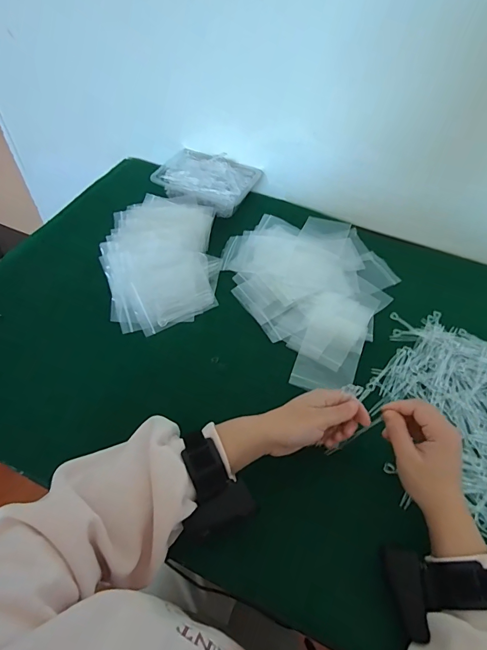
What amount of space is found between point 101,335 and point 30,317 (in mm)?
102

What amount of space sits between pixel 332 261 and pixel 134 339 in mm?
340

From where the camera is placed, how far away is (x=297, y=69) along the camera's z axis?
872 millimetres

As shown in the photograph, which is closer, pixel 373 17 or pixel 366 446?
pixel 366 446

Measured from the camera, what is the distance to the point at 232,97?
958mm

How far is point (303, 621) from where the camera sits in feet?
1.801

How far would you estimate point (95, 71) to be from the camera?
88.7 centimetres

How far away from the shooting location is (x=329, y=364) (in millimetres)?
528

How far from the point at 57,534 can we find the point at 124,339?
281 millimetres

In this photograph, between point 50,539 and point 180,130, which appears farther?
point 180,130

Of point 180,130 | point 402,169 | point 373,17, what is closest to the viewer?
point 373,17

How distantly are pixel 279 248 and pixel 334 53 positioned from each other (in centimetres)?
52.0

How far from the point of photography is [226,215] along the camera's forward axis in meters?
0.707

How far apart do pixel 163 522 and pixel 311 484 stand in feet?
1.002

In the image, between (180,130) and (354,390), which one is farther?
(180,130)

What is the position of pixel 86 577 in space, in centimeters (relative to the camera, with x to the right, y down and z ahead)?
(-12.9, 20.8, 31.8)

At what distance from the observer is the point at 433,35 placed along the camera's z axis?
0.774 m

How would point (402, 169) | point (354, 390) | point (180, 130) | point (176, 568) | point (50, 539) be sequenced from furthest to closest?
point (180, 130), point (402, 169), point (176, 568), point (354, 390), point (50, 539)

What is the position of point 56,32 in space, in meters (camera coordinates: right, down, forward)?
(-0.389, -0.607, 0.799)

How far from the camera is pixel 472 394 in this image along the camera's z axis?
0.506 m

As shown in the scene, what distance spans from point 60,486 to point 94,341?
229mm

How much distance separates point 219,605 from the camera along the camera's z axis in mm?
547

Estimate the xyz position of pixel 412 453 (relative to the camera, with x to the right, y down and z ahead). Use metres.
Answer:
(0.170, 0.128, 0.385)
